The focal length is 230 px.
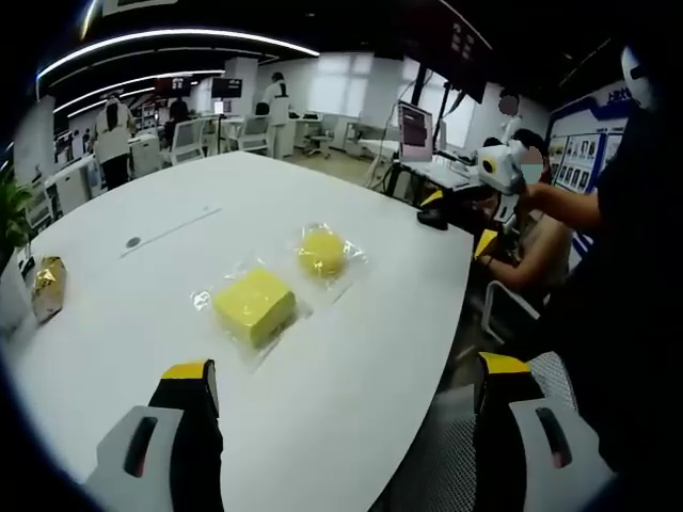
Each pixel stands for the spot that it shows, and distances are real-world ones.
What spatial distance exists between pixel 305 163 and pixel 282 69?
342.2 cm

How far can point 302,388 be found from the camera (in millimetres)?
214

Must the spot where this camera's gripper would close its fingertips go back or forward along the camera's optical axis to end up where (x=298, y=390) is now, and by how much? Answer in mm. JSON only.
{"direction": "forward", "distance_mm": 87}

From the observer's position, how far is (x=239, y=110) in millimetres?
4577

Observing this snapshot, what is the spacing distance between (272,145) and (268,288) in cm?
341.2

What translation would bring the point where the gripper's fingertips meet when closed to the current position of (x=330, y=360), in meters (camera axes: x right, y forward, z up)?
(-0.016, 0.127, -0.074)

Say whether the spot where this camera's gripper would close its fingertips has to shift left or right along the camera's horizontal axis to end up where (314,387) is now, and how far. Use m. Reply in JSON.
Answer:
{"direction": "left", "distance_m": 0.032}

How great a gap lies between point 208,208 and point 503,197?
0.625 meters

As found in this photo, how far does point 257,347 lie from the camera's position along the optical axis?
244 mm

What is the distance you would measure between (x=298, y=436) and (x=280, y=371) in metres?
0.080

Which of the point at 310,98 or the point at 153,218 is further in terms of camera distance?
the point at 310,98

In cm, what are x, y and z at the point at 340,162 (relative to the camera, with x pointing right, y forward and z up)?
(-8.8, 407.3, 178.2)

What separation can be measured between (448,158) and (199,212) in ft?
5.173

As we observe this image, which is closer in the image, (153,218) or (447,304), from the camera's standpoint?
(447,304)

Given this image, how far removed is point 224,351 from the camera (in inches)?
8.91

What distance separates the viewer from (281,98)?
2.681m

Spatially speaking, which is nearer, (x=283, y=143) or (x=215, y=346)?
(x=215, y=346)

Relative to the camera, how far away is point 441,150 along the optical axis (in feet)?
4.667

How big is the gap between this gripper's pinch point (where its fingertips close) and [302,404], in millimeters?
137

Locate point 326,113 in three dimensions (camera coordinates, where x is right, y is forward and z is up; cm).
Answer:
(-43.9, 435.4, 319.8)

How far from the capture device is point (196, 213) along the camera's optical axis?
0.458 m

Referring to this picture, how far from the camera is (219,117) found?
8.606 ft

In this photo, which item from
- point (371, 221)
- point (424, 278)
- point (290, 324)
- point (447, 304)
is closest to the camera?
point (290, 324)

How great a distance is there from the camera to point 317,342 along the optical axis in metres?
0.268

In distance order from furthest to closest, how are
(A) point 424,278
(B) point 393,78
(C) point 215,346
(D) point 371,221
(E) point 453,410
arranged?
(B) point 393,78
(D) point 371,221
(A) point 424,278
(C) point 215,346
(E) point 453,410

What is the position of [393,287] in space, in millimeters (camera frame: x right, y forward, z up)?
(81, 376, -54)

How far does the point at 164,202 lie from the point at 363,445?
713mm
